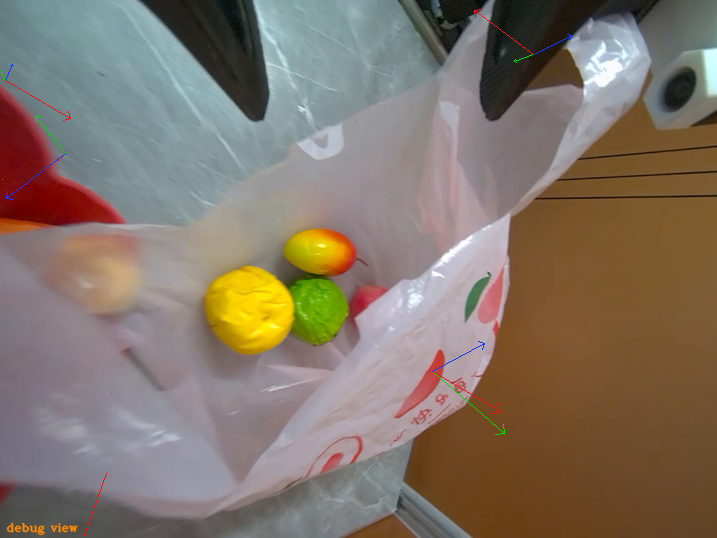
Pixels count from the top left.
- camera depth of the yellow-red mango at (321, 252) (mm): 304
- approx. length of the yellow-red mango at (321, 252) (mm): 76
